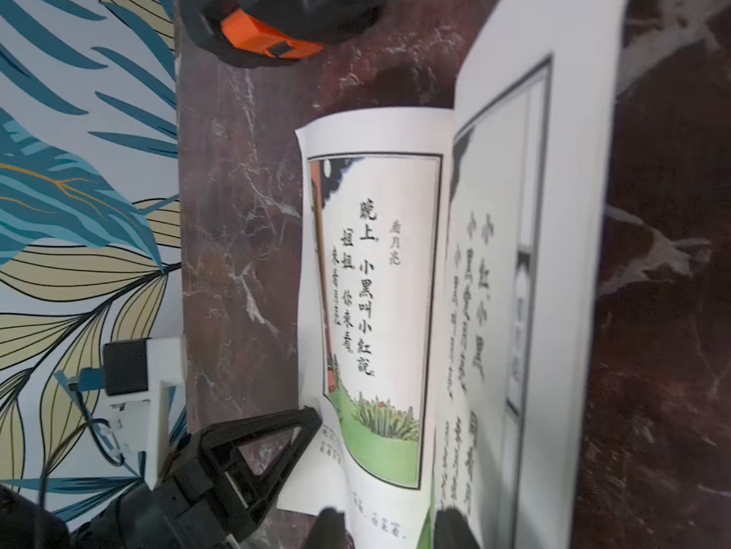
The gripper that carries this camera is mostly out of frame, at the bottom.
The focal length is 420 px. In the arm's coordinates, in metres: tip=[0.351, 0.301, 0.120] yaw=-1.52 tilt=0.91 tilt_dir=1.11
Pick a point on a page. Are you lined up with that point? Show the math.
Page: pixel (374, 154)
Going straight down, the gripper lands at: (592, 416)
Offset right in the picture: about -0.089 m
Offset up in the picture: about 0.104 m
Picture right, in the arm's axes = (cos(yaw), sin(yaw)) = (cos(-1.52), sin(-1.52)) = (0.051, -0.999)
Picture up, in the arm's axes = (-sin(yaw), cos(yaw)) = (0.999, 0.051)
Move = offset right * picture right + offset up * picture up = -0.089 * (0.051, -0.999) + 0.104 * (0.999, 0.051) = (0.099, 0.094) m
Goal = tip + move = (0.351, 0.301) + (0.099, 0.094) = (0.450, 0.395) m
Distance to move = sqrt(0.099^2 + 0.094^2) = 0.137 m
Lined up (within 0.02 m)? 0.137 >= 0.02, so no
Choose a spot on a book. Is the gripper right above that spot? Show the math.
Book: pixel (403, 214)
Going straight down, the gripper lands at: (592, 416)
Offset right in the picture: about -0.076 m
Offset up in the picture: about 0.077 m
Picture right, in the arm's axes = (cos(yaw), sin(yaw)) = (cos(-1.52), sin(-1.52)) = (0.051, -0.999)
Picture up, in the arm's axes = (-sin(yaw), cos(yaw)) = (0.999, 0.051)
Move = offset right * picture right + offset up * picture up = -0.076 * (0.051, -0.999) + 0.077 * (0.999, 0.051) = (0.073, 0.080) m
Goal = tip + move = (0.351, 0.301) + (0.073, 0.080) = (0.424, 0.381) m
Distance to move = sqrt(0.073^2 + 0.080^2) = 0.108 m
Lined up (within 0.02 m)? 0.108 >= 0.02, so no
